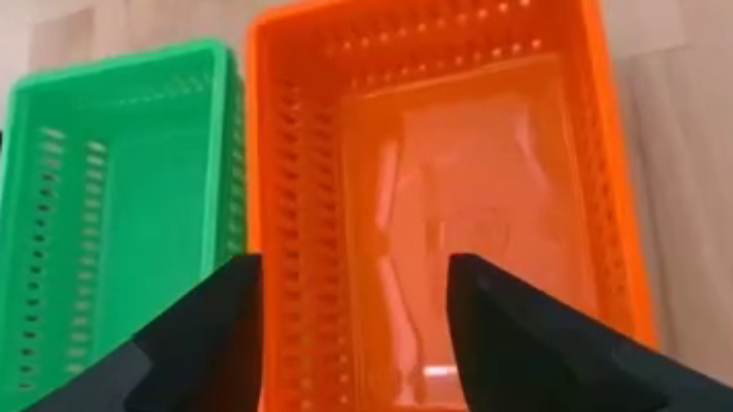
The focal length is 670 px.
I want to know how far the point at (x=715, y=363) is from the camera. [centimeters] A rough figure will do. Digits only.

23

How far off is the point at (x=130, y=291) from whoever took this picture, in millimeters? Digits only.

311

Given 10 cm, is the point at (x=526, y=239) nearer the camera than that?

no

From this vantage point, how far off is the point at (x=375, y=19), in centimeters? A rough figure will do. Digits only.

23

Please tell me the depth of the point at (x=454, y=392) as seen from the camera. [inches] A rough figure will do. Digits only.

10

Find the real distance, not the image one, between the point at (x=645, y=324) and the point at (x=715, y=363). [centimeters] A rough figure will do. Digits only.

7

